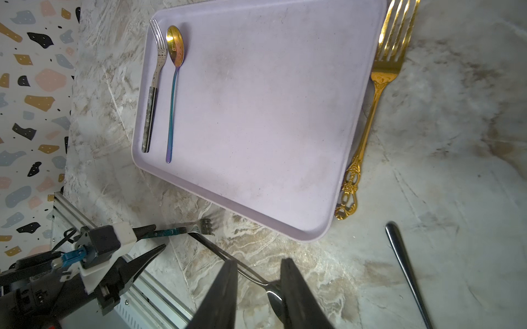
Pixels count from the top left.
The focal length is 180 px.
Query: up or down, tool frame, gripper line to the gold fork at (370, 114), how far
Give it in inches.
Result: up 1.8
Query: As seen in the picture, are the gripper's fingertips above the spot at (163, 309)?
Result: yes
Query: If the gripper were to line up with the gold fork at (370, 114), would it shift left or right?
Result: right
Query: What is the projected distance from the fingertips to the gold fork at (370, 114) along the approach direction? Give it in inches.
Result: 5.1
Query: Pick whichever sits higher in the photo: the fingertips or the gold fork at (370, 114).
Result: the gold fork at (370, 114)
